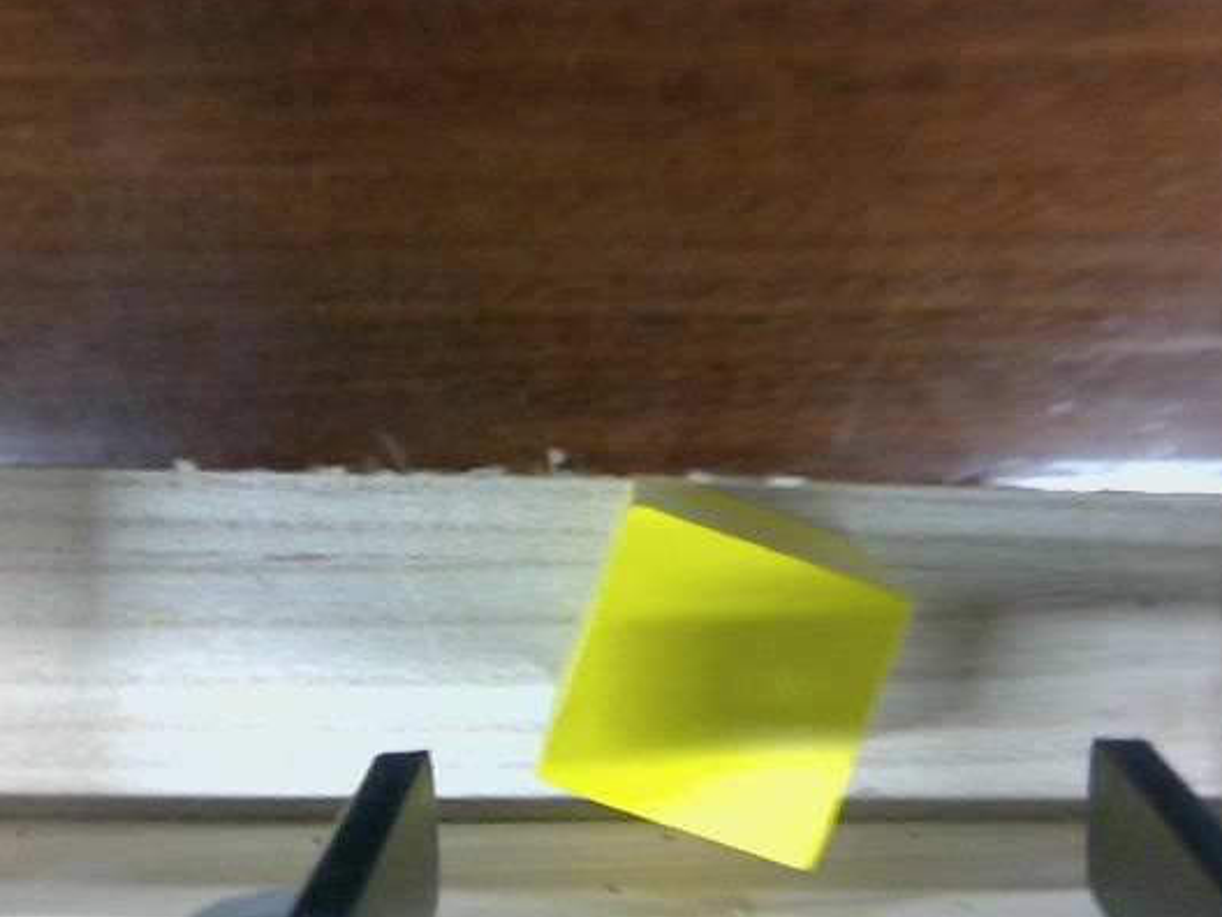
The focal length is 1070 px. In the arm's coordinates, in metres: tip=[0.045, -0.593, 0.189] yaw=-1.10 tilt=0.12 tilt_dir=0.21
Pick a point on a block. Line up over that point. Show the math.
Block: pixel (723, 681)
Where the gripper would land: (737, 710)
Error right in the picture ≈ -0.003 m
Error up in the picture ≈ 0.005 m
Picture right, in the arm's axes = (cos(yaw), sin(yaw)) = (cos(-1.10), sin(-1.10)) = (0.454, -0.891)
Picture up, in the arm's axes = (-sin(yaw), cos(yaw)) = (0.891, 0.454)
Move = error right · picture right + error up · picture up = -0.003 · (0.454, -0.891) + 0.005 · (0.891, 0.454) = (0.003, 0.005) m
Goal = tip + move = (0.045, -0.593) + (0.003, 0.005) = (0.048, -0.588) m
Distance to move = √(0.003² + 0.005²) = 0.006 m
Lined up already (within 0.02 m)? 0.006 < 0.02, so yes
